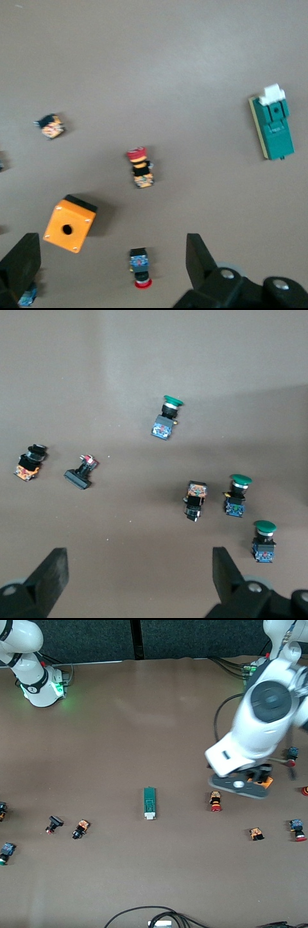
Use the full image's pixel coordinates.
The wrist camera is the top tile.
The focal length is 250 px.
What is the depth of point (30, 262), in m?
0.14
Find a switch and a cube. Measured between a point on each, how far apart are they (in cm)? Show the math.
Switch: pixel (273, 125), depth ≈ 44.1 cm
Cube: pixel (69, 224), depth ≈ 46.3 cm
Gap across the image ≈ 41.2 cm
Depth gap = 46.3 − 44.1 = 2.2 cm
Straight-line distance = √(gap across the image² + depth gap²) = √(41.2² + 2.2²) = 41.3 cm
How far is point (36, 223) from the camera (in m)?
0.54
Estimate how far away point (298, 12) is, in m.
0.43
